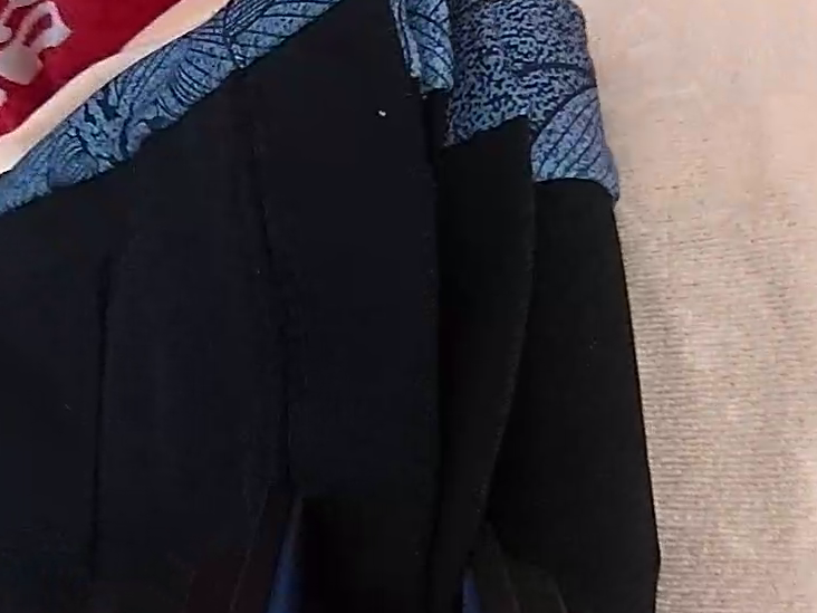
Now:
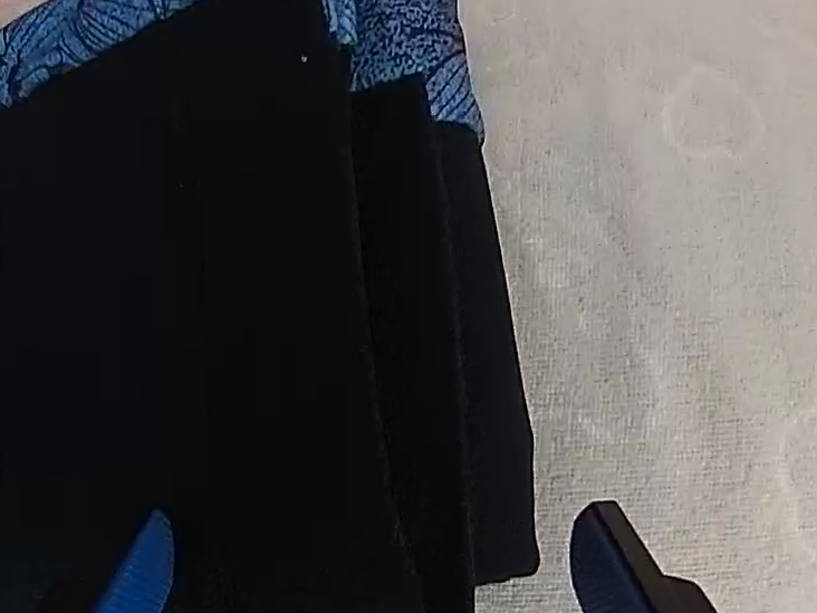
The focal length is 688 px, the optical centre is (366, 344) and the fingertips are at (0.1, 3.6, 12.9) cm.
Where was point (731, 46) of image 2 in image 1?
out of view
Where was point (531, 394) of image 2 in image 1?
[665, 495]
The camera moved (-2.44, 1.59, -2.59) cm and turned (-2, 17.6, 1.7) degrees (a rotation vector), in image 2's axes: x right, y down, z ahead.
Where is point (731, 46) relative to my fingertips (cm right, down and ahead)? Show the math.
Match in image 1: out of view, so can't triangulate
Estimated depth ≈ 18.9 cm
Right of the camera ≈ 12.1 cm
Down from the camera ≈ -9.9 cm
Offset = (right, down, depth) − fingertips = (12.1, -9.9, 18.9) − (0.1, 3.6, 12.9) = (12.0, -13.5, 6.0) cm
Between the fingers? no
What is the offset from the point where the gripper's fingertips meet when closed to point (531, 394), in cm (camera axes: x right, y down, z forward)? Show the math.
Match in image 1: (665, 495)
Lens distortion: too large to triangulate
Estimated depth ≈ 20.8 cm
Right of the camera = (x − centre x) × depth / focal length = (531 − 366) × 20.8 / 688 = 5.0 cm
Down from the camera = (y − centre y) × depth / focal length = (394 − 344) × 20.8 / 688 = 1.5 cm
Offset = (right, down, depth) − fingertips = (5.0, 1.5, 20.8) − (0.1, 3.6, 12.9) = (4.9, -2.1, 7.9) cm
Between the fingers? no
